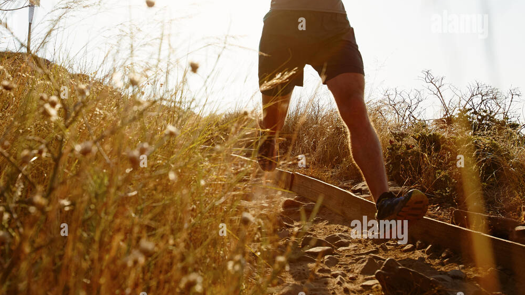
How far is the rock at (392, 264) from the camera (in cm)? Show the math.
Endpoints: (381, 266), (401, 266)
Physical size ≈ 10.6 cm
Apparent size = 401 − 381 = 20 px
Focal length ≈ 410 px
Depth = focal length × physical size / apparent size = 410 × 10.6 / 20 = 217.3 cm
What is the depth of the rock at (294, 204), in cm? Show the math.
Endpoints: (282, 203), (303, 204)
Physical size ≈ 19.0 cm
Apparent size = √((303 − 282)² + (204 − 203)²) = 21 px
Depth = focal length × physical size / apparent size = 410 × 19.0 / 21 = 371.0 cm
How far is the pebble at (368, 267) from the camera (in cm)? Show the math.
Endpoints: (374, 258), (363, 275)
Physical size ≈ 12.3 cm
Apparent size = √((374 − 363)² + (275 − 258)²) = 20 px
Depth = focal length × physical size / apparent size = 410 × 12.3 / 20 = 252.2 cm
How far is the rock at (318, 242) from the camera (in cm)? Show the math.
Endpoints: (300, 244), (331, 244)
Physical size ≈ 21.6 cm
Apparent size = 331 − 300 = 31 px
Depth = focal length × physical size / apparent size = 410 × 21.6 / 31 = 285.7 cm
